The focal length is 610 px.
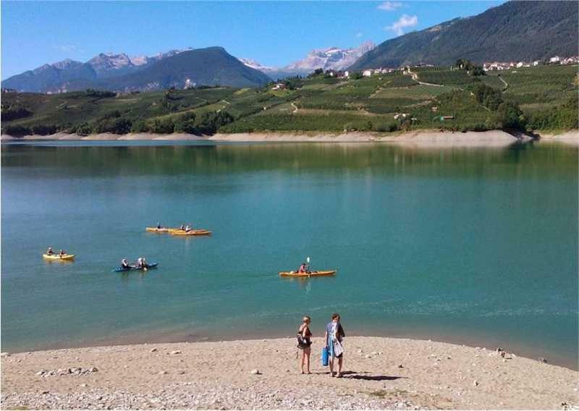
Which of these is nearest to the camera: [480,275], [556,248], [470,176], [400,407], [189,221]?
[400,407]

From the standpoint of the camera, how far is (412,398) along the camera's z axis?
13.8m

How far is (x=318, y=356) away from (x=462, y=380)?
437 cm

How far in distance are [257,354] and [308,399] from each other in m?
5.29

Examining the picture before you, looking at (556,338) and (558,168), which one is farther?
(558,168)

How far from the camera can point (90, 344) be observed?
20844 millimetres

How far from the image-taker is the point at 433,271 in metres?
29.8

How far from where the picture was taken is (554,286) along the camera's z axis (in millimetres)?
26812

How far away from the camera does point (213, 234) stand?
1599 inches

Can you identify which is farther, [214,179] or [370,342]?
[214,179]

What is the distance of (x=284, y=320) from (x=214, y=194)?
38.6 m

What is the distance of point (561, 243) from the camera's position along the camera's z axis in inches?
1394

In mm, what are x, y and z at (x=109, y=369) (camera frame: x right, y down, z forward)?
(-4849, 4420, 16359)

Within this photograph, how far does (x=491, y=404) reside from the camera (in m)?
13.8

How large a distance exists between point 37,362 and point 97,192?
154ft

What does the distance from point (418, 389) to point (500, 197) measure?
138 feet

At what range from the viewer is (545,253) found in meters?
33.1

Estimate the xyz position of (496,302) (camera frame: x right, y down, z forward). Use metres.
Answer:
(8.47, 3.95, 24.80)

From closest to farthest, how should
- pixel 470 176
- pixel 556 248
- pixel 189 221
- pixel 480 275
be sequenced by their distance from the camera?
pixel 480 275 → pixel 556 248 → pixel 189 221 → pixel 470 176

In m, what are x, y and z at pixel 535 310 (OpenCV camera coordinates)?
(9.58, 4.08, 23.66)

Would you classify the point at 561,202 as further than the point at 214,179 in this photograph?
No

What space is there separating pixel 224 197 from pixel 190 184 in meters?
12.4

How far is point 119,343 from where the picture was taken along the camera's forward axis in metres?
20.8
